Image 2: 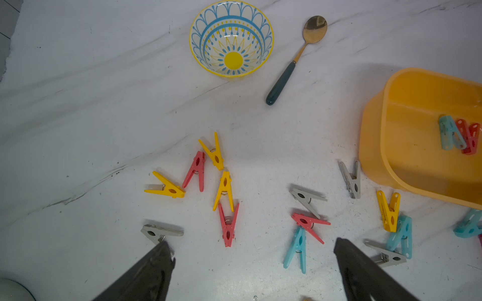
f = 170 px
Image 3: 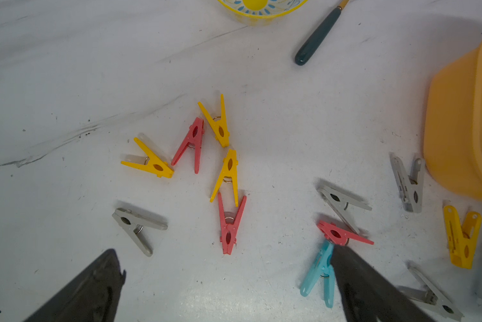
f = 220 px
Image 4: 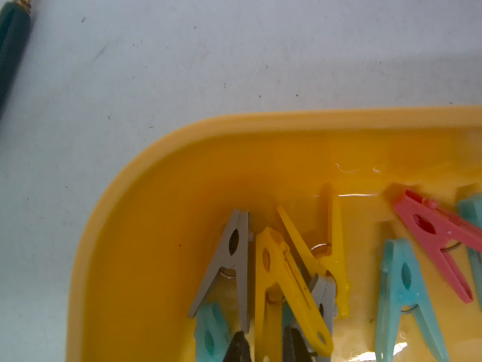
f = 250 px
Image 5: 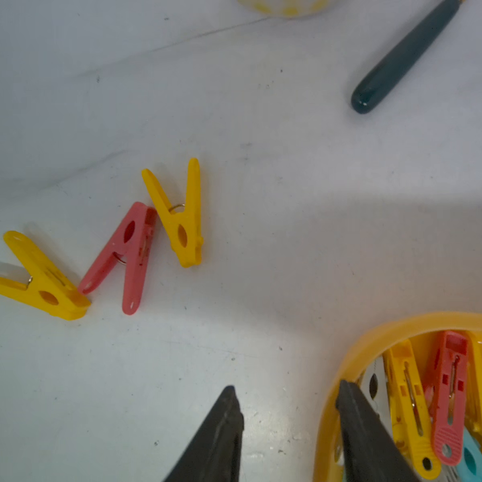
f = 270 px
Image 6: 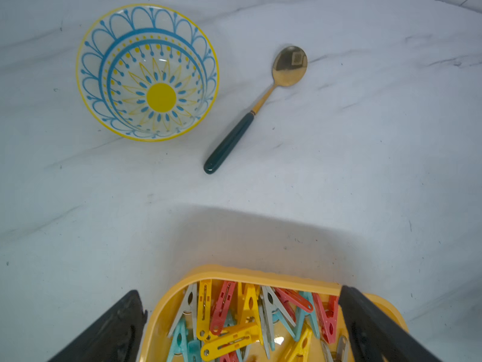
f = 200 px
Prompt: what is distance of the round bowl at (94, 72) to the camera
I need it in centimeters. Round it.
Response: 18 centimeters

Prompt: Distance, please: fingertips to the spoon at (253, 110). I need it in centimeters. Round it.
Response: 20 centimeters

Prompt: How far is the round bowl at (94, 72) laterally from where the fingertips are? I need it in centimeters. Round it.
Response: 13 centimeters to the left

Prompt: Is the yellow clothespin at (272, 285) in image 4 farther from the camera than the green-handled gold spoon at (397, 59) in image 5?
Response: Nope

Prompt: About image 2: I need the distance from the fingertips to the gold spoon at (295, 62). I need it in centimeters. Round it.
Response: 28 centimeters

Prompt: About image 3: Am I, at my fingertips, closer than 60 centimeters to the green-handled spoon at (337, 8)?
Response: Yep

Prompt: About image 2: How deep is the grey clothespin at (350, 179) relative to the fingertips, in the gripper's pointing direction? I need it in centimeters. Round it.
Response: 15 centimeters

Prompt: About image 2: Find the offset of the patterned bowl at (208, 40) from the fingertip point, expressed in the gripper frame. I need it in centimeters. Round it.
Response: 6 centimeters to the left, 11 centimeters up, 25 centimeters forward

